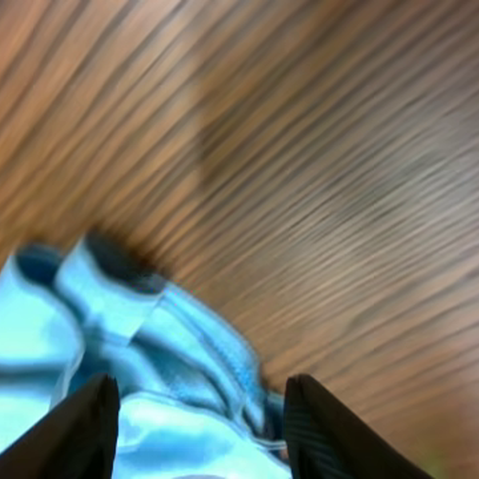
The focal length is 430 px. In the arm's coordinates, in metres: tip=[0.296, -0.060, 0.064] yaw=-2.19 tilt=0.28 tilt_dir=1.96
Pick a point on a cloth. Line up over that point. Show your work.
Cloth: at (84, 317)
Going straight down, the gripper lands at: (231, 213)
Gap right in the picture: about -0.057 m
Gap up in the picture: about -0.049 m
Picture right, in the arm's axes = (cos(yaw), sin(yaw)) = (cos(-2.19), sin(-2.19)) = (-0.580, -0.814)
Picture up, in the arm's axes = (-sin(yaw), cos(yaw)) = (0.814, -0.580)
Move = gap right * picture right + gap up * picture up = -0.057 * (-0.580, -0.814) + (-0.049) * (0.814, -0.580) = (-0.007, 0.075) m
Target = tip + move = (0.296, -0.060) + (-0.007, 0.075) = (0.289, 0.015) m
Length of the move = sqrt((-0.007)^2 + 0.075^2) = 0.075 m
Lined up to begin with (within 0.02 m)? 0.075 >= 0.02, so no
